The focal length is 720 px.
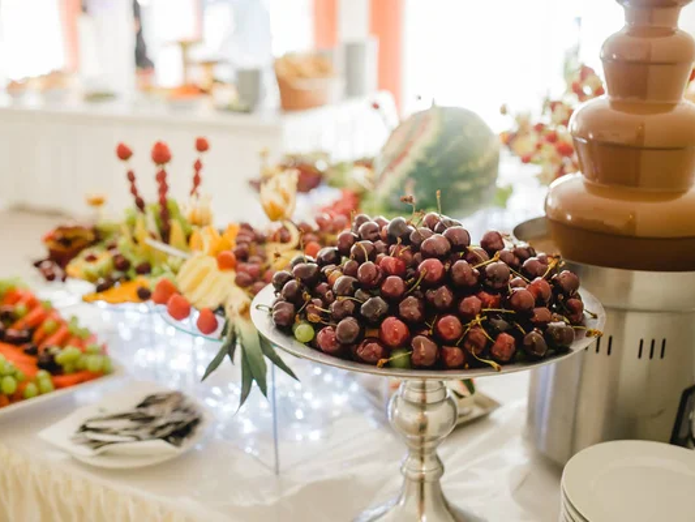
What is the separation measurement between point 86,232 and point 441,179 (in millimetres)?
587

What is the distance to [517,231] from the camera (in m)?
0.81

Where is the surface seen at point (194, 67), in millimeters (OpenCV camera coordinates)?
(-756, -960, 3557)

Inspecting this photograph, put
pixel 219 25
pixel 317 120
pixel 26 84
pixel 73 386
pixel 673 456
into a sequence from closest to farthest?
pixel 673 456, pixel 73 386, pixel 317 120, pixel 26 84, pixel 219 25

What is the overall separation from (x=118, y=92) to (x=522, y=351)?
3404 millimetres

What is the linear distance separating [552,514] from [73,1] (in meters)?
5.95

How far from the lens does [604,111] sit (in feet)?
2.35

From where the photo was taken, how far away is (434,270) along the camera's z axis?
543 millimetres

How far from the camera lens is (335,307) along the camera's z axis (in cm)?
55

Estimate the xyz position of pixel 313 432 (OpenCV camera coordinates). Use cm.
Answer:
(-4, 21, 88)

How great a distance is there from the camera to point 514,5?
439 centimetres

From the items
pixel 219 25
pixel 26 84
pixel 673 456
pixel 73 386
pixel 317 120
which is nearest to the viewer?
pixel 673 456

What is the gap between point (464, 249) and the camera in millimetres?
580

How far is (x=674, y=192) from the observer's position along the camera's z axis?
71 centimetres

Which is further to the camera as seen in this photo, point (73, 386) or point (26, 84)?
point (26, 84)

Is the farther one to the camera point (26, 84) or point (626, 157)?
point (26, 84)

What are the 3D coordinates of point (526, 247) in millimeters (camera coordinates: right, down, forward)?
(155, -12, 623)

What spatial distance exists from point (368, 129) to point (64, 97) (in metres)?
1.42

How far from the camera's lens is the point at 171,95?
3.06 meters

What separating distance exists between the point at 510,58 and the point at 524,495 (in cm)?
414

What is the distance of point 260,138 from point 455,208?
71.0 inches

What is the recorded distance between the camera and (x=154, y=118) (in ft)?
9.77

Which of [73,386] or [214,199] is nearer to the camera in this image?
[73,386]
